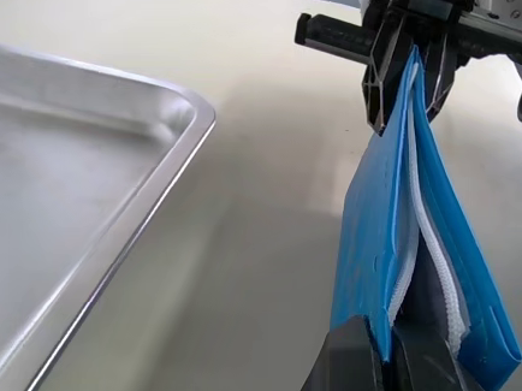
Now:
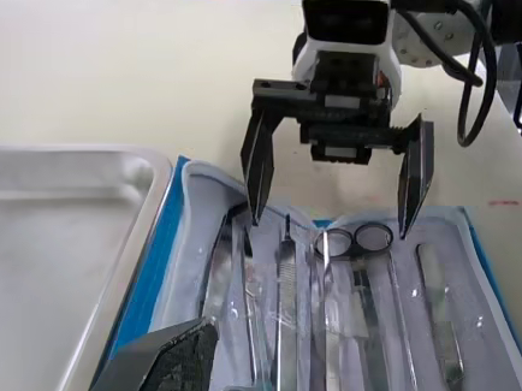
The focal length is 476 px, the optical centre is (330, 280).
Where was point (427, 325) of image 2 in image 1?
hidden
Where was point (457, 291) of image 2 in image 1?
hidden
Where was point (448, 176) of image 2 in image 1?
[498, 193]
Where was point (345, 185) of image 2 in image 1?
hidden
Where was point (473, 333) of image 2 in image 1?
hidden
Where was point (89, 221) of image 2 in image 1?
[111, 152]
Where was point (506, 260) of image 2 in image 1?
out of view
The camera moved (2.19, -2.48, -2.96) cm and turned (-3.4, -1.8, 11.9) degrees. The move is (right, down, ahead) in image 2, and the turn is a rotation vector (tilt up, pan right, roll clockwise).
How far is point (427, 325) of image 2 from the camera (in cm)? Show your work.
Match in image 1: hidden, so can't triangulate
Estimated depth ≈ 23.6 cm
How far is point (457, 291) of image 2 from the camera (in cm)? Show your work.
Match in image 1: hidden, so can't triangulate
Estimated depth ≈ 25.2 cm
